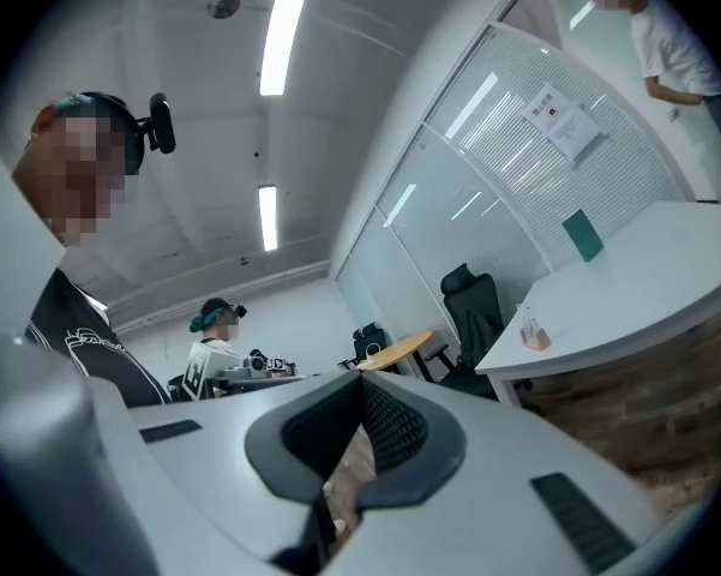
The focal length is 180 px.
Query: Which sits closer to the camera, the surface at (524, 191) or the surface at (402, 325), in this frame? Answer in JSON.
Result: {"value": "surface at (524, 191)"}
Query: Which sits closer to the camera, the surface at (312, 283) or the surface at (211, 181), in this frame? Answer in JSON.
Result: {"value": "surface at (211, 181)"}
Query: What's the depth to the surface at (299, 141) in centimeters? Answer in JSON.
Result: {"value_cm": 212}
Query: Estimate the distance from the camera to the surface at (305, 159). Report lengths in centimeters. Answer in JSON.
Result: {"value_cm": 242}
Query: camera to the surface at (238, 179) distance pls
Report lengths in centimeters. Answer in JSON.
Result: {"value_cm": 220}
